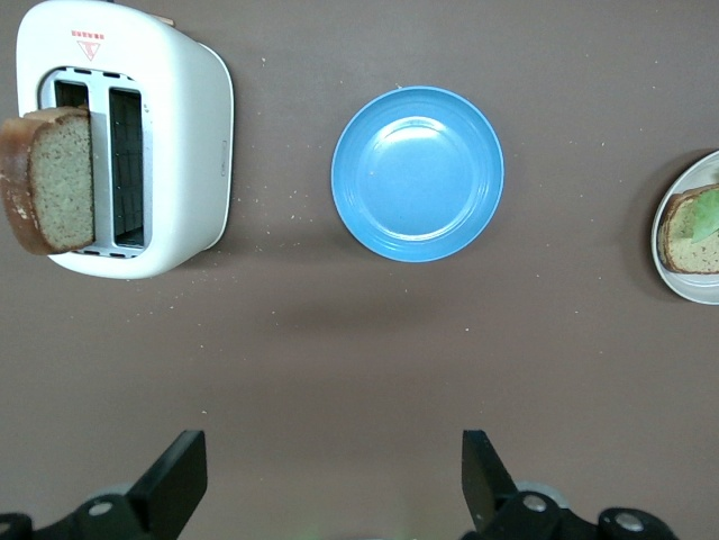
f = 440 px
Does the width of the blue plate exceed 0.092 metres?
a. No b. Yes
b.
